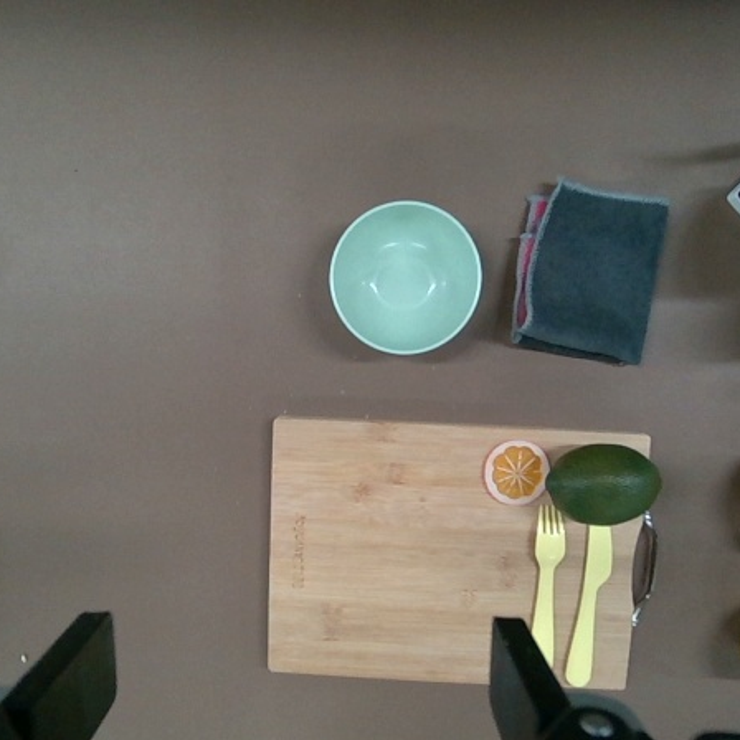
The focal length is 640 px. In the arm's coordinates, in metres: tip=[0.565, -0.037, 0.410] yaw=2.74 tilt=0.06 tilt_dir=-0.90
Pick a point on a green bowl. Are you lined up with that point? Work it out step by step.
Green bowl: pixel (407, 271)
Where the gripper would land: (357, 426)
Offset right in the picture: about 0.044 m
Offset up in the picture: about 0.134 m
Picture right, in the arm's axes = (cos(yaw), sin(yaw)) = (cos(2.74), sin(2.74)) = (-0.920, 0.391)
Picture up, in the arm's axes = (-sin(yaw), cos(yaw)) = (-0.391, -0.920)
Move = offset right * picture right + offset up * picture up = 0.044 * (-0.920, 0.391) + 0.134 * (-0.391, -0.920) = (-0.093, -0.106) m
New position = tip + move = (0.565, -0.037) + (-0.093, -0.106) = (0.472, -0.143) m
Length of the move = sqrt((-0.093)^2 + (-0.106)^2) = 0.141 m
Lined up (within 0.02 m)? 0.141 >= 0.02, so no
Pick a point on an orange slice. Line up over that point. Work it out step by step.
Orange slice: pixel (517, 466)
Where the gripper would land: (357, 426)
Offset right in the picture: about 0.139 m
Offset up in the picture: about -0.034 m
Picture right, in the arm's axes = (cos(yaw), sin(yaw)) = (cos(2.74), sin(2.74)) = (-0.920, 0.391)
Picture up, in the arm's axes = (-sin(yaw), cos(yaw)) = (-0.391, -0.920)
Move = offset right * picture right + offset up * picture up = 0.139 * (-0.920, 0.391) + (-0.034) * (-0.391, -0.920) = (-0.115, 0.086) m
New position = tip + move = (0.565, -0.037) + (-0.115, 0.086) = (0.450, 0.049) m
Length of the move = sqrt((-0.115)^2 + 0.086^2) = 0.144 m
Lined up before moving (within 0.02 m)? 0.144 >= 0.02, so no
